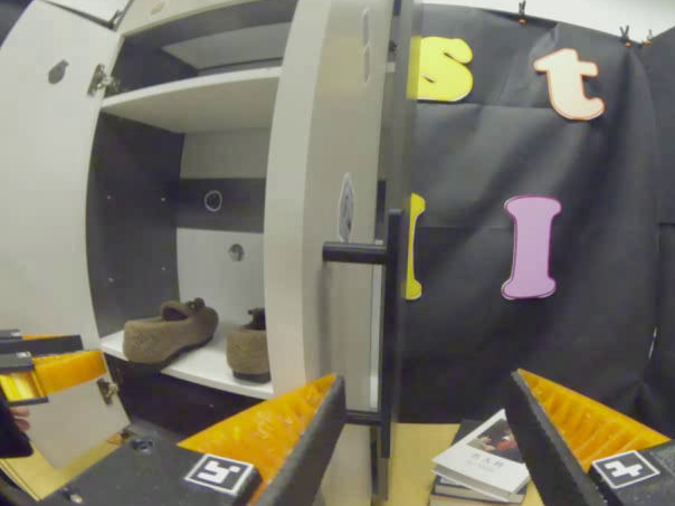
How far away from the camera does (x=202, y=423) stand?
0.58 metres

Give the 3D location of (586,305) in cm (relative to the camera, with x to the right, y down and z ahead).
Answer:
(58.8, 15.2, 70.2)

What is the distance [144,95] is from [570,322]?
103.1 cm

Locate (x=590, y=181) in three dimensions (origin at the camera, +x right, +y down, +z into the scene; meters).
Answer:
(0.587, -0.194, 0.674)

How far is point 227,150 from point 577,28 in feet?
3.28

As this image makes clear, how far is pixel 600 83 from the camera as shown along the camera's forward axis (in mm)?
635

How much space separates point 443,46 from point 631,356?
107.3 cm

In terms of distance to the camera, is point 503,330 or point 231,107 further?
point 503,330

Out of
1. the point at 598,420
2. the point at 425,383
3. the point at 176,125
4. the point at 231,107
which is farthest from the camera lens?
the point at 425,383

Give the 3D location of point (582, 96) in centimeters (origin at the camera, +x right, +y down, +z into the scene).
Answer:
(58.9, -45.2, 65.7)

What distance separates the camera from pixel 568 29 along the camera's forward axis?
0.65 m

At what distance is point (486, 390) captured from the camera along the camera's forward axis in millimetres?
789

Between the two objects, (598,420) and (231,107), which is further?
(231,107)

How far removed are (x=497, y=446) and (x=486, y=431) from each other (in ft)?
0.17

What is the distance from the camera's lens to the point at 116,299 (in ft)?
1.92

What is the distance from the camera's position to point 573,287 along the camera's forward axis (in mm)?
709

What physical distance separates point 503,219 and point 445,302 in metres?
0.26

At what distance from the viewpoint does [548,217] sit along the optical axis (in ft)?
2.33

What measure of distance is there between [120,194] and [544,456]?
0.73m

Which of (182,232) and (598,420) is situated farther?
(182,232)

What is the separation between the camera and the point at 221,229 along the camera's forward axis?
749 mm

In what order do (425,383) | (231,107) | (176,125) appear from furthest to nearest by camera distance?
1. (425,383)
2. (176,125)
3. (231,107)

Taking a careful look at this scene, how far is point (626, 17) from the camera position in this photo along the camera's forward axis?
58.8 centimetres
